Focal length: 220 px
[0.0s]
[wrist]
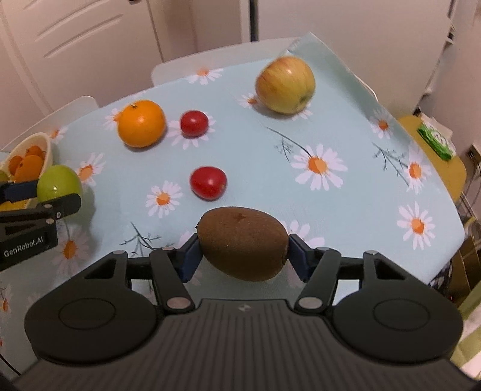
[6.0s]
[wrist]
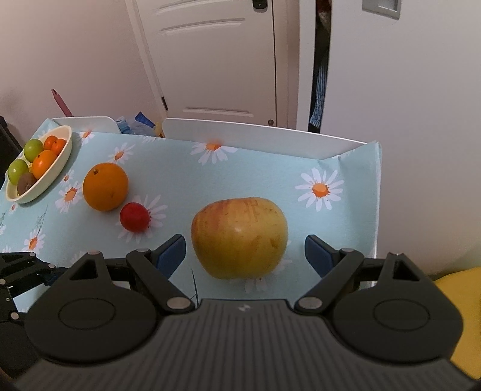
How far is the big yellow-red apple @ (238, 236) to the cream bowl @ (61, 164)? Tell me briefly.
Approximately 34.9 cm.
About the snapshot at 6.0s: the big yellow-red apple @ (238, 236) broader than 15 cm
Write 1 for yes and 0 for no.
0
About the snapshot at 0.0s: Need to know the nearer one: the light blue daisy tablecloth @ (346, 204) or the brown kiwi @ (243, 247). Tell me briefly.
Should be the brown kiwi.
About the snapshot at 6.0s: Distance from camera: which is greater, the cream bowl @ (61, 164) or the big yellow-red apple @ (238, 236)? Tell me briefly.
Probably the cream bowl.
